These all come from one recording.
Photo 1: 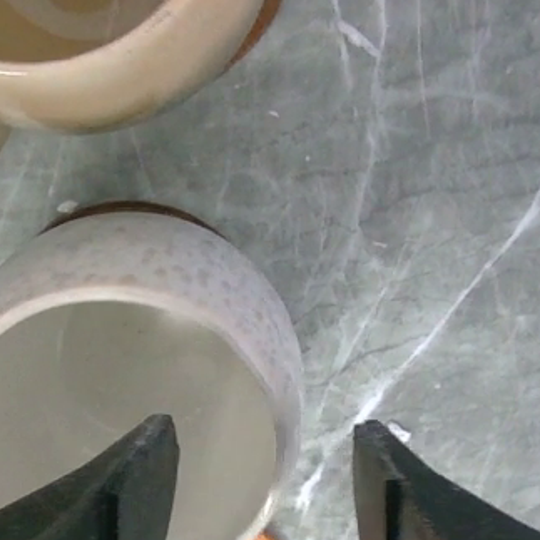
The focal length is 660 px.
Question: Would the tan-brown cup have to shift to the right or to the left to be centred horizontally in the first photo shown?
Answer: right

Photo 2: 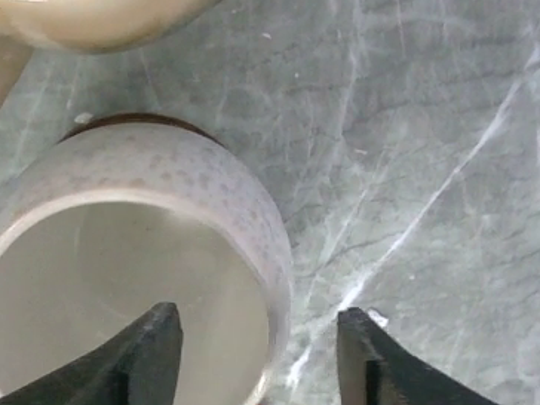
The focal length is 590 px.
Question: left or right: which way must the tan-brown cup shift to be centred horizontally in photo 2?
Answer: right

